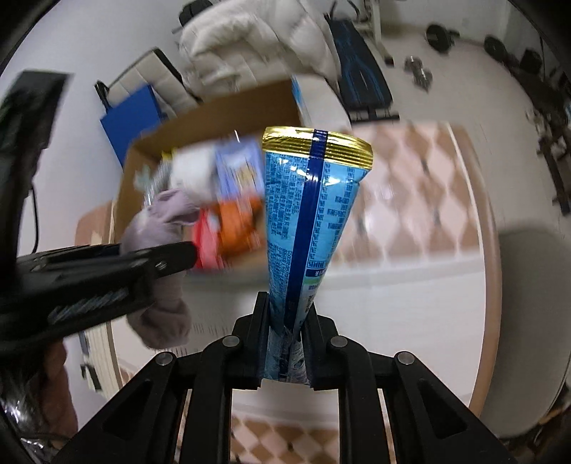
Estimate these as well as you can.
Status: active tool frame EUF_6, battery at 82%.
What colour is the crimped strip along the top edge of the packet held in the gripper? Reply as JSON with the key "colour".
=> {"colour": "gold"}
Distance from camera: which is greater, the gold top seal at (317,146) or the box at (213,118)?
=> the box
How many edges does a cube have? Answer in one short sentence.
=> A cube has twelve edges.
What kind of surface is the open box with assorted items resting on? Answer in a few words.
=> A white tabletop
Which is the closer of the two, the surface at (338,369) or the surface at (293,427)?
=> the surface at (338,369)
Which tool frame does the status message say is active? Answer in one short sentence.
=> The active tool frame is EUF_6.
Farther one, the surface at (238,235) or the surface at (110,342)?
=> the surface at (110,342)
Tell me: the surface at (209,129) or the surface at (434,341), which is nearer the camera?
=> the surface at (434,341)
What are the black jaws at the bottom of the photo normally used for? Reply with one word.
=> Gripping
